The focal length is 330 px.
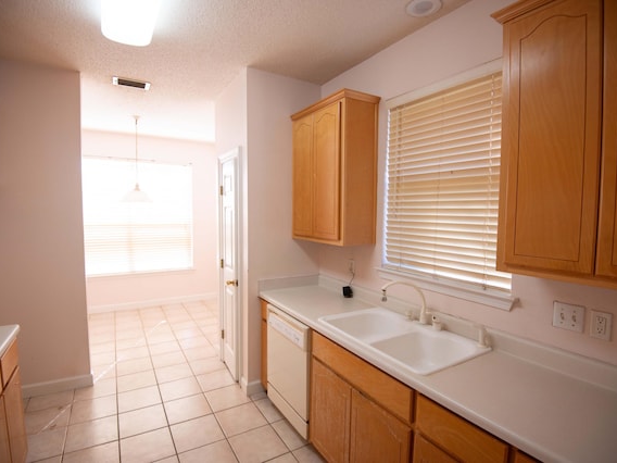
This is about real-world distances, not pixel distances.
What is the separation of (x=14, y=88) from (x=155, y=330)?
3018 mm

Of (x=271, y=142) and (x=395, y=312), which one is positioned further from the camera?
(x=271, y=142)

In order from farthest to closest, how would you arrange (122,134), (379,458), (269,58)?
1. (122,134)
2. (269,58)
3. (379,458)

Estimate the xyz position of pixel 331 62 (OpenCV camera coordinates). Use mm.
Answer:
(186, -1339, 2587)

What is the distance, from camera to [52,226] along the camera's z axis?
277 cm

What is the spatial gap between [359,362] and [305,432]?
2.80 feet

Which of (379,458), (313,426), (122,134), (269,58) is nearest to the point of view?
(379,458)

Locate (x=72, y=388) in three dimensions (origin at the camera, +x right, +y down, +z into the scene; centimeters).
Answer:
(-208, 138, 288)

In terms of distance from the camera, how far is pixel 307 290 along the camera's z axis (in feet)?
9.39

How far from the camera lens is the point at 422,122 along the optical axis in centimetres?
209

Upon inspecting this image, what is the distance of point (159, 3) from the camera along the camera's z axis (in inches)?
71.6

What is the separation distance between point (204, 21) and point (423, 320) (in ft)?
7.42

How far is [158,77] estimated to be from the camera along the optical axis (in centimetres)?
286

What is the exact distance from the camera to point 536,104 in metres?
1.24

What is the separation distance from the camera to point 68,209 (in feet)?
9.21

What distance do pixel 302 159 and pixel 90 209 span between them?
12.8 feet

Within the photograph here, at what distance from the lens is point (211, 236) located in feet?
19.0

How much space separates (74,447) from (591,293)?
3105 mm

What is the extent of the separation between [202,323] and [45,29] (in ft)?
11.9

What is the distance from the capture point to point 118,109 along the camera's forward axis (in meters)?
3.76

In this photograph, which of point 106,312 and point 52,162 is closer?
point 52,162

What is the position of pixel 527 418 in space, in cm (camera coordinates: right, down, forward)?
(74, 63, 110)
